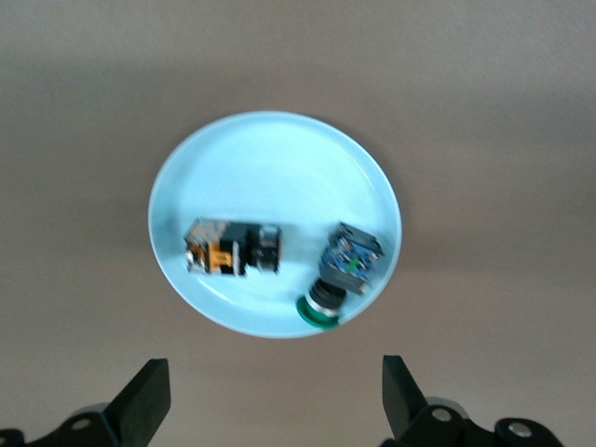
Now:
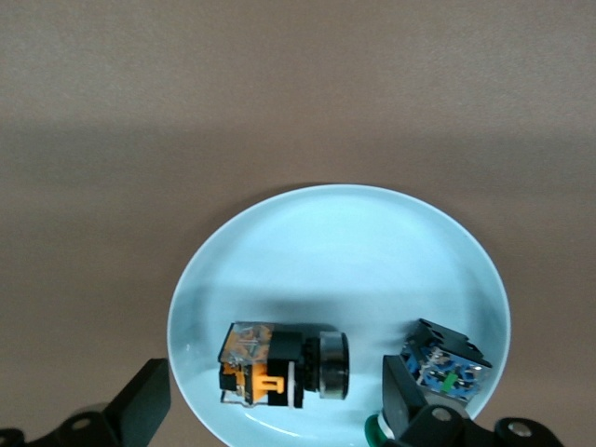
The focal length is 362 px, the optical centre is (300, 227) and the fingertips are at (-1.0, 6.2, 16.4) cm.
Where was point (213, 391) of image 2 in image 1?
[182, 266]
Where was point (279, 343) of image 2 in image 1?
[230, 229]
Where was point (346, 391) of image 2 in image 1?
[277, 267]
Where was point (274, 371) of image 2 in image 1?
[224, 248]
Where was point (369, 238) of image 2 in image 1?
[301, 157]
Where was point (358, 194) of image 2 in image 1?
[291, 121]
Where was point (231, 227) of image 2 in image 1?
[195, 142]
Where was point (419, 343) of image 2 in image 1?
[335, 237]
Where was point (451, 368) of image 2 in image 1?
[354, 254]
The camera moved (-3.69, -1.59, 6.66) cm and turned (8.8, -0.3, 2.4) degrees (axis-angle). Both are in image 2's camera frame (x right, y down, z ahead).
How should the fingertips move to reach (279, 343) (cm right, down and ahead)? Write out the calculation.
In image 1: (230, 229)
Lens distortion: small
Corrected for the turn = (230, 229) rotated by (-8.8, 0.3, -2.4) degrees = (232, 288)
Disparity in y = 288 − 343 = -55 px
Pixels from centre = 288 − 227 = 61 px
Depth = (focal length × move down − pixels from centre × move ahead) ÷ disparity = (362 × (-1.59) − 61 × 6.66) ÷ (-55) = (-575.58 − 406.26) ÷ (-55) = -981.84 ÷ (-55) = 17.9 cm
Right of the camera = (x − centre x) × depth ÷ focal length = (279 − 300) × 17.9 ÷ 362 = -1.0 cm
Down from the camera = (y − centre y) × depth ÷ focal length = (343 − 227) × 17.9 ÷ 362 = 5.7 cm
From the fingertips = (right, down, depth) − fingertips = (-1.0, 5.7, 17.9) − (-1.0, 6.2, 16.4) = (0.0, -0.5, 1.5) cm
Would the fingertips close on that exact spot? no
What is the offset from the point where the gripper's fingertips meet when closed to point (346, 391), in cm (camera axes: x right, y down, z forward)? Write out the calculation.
In image 1: (277, 267)
Lens distortion: small
Corrected for the turn = (277, 267) rotated by (-8.8, 0.3, -2.4) degrees = (281, 326)
Disparity in x = 281 − 346 = -65 px
Pixels from centre = 281 − 300 = -19 px
Depth = (focal length × move right − pixels from centre × move ahead) ÷ disparity = (362 × (-3.69) − (-19) × 6.66) ÷ (-65) = (-1335.78 − (-126.54)) ÷ (-65) = -1209.24 ÷ (-65) = 18.6 cm
Right of the camera = (x − centre x) × depth ÷ focal length = (346 − 300) × 18.6 ÷ 362 = 2.4 cm
Down from the camera = (y − centre y) × depth ÷ focal length = (391 − 227) × 18.6 ÷ 362 = 8.4 cm
From the fingertips = (right, down, depth) − fingertips = (2.4, 8.4, 18.6) − (-1.0, 6.2, 16.4) = (3.4, 2.2, 2.2) cm
Would the fingertips close on that exact spot? no
